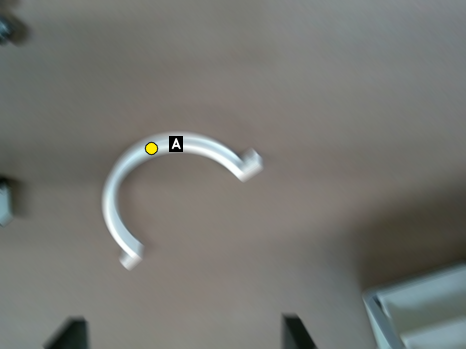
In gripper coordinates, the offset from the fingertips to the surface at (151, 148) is 4 cm to the left, 10 cm up and 16 cm forward.
